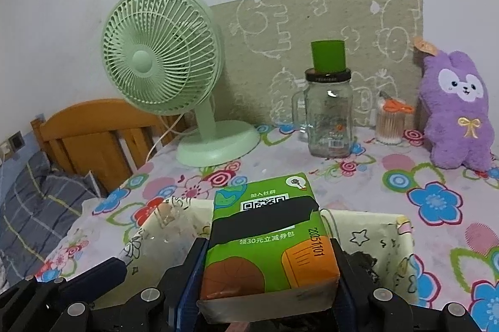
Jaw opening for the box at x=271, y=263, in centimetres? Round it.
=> 5 cm.
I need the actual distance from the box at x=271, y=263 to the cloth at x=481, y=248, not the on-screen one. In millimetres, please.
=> 277 mm.
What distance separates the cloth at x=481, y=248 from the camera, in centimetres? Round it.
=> 21 cm.
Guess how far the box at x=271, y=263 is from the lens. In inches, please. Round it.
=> 4 in.
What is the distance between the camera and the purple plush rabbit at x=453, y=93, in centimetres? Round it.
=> 32 cm.
